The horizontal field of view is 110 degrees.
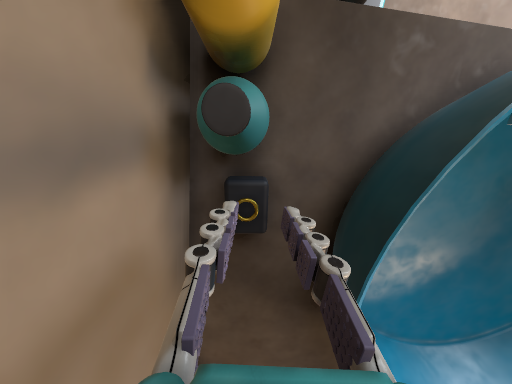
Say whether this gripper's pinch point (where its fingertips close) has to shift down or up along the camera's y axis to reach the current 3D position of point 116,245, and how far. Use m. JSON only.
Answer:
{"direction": "down", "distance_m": 0.018}

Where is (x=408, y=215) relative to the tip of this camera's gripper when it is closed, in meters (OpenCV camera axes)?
(0.130, -0.006, 0.011)

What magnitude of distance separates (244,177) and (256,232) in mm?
99

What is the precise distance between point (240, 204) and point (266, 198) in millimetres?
44

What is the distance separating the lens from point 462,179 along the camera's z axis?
33.2 cm

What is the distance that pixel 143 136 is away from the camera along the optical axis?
17.6 centimetres

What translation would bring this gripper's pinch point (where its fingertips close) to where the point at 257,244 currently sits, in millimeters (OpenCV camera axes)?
(-1, 81, 225)

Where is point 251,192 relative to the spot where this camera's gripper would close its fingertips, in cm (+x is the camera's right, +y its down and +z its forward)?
(-1.2, -2.6, 14.6)

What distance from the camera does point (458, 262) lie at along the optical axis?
0.387 meters

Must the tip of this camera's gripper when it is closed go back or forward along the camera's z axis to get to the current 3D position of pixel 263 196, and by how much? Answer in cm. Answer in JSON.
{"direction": "forward", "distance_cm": 14.9}

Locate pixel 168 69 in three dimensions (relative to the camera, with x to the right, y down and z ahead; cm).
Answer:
(-10.3, -14.4, 21.1)

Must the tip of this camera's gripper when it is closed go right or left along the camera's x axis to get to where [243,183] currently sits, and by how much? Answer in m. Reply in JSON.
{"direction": "left", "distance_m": 0.024}

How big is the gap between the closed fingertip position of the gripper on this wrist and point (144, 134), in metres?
0.144

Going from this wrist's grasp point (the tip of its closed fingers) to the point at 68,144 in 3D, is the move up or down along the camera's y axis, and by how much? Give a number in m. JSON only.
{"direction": "up", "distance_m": 0.055}

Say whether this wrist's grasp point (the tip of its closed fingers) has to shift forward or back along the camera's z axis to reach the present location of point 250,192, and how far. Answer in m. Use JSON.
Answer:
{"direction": "forward", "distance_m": 0.146}

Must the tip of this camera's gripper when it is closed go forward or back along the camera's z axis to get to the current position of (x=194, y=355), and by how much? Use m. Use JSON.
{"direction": "back", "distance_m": 0.092}

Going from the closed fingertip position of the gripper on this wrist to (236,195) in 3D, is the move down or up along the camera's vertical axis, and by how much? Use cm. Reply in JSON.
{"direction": "up", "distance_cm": 2.1}

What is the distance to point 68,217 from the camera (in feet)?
0.356

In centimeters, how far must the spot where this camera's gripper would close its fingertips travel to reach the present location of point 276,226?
22.1
